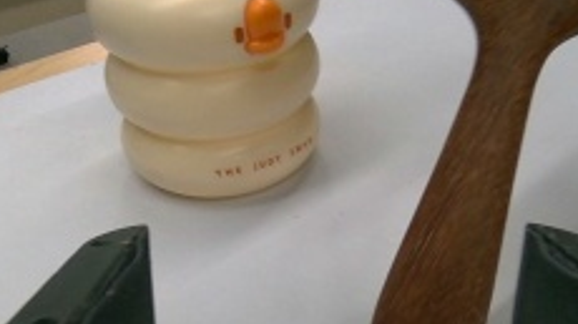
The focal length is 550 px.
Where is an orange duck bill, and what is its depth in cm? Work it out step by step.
Location: (262, 23)
Opposite edges: (244, 18), (284, 32)
Span in the image = √((284 - 244)² + (32 - 18)²) = 42 px
Real span ≈ 1.7 cm
Depth = focal length · real span / span in the image = 550 · 1.7 / 42 = 22.3 cm
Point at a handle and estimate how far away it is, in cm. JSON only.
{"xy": [446, 267], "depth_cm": 13.8}
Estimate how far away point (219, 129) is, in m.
0.238
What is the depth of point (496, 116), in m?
0.140
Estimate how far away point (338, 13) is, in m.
0.462
